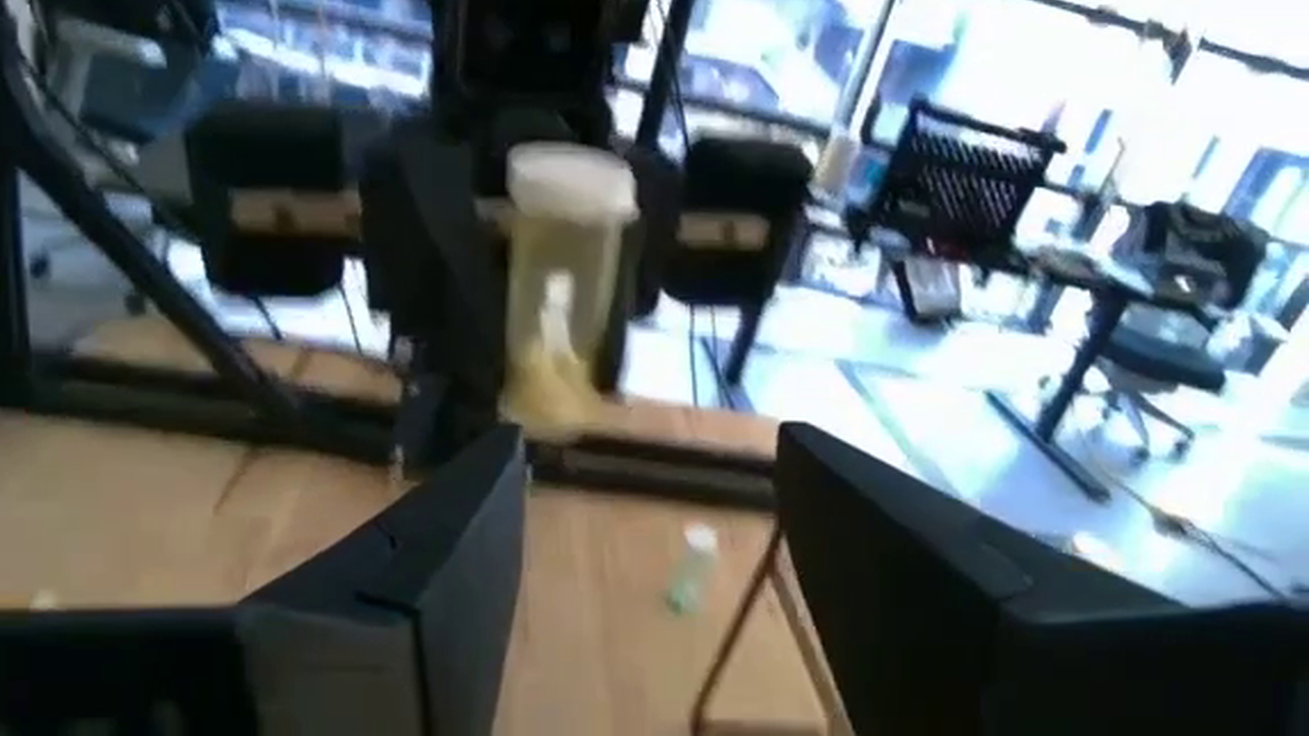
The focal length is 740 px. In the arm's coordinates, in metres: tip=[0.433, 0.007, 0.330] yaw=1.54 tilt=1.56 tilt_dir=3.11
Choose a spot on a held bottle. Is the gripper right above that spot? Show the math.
Held bottle: at (560, 284)
Spot straight below the gripper: below the picture
Gap right in the picture ≈ -0.019 m
Gap up in the picture ≈ 0.044 m
Picture right, in the arm's axes = (cos(yaw), sin(yaw)) = (cos(1.54), sin(1.54)) = (0.031, 1.000)
Picture up, in the arm's axes = (-sin(yaw), cos(yaw)) = (-1.000, 0.031)
Move = gap right × picture right + gap up × picture up = -0.019 × (0.031, 1.000) + 0.044 × (-1.000, 0.031) = (-0.045, -0.018) m
Goal = tip + move = (0.433, 0.007) + (-0.045, -0.018) = (0.388, -0.011) m
Length of the move = √((-0.045)² + (-0.018)²) = 0.048 m
Lined up (within 0.02 m)? 0.048 ≥ 0.02, so no
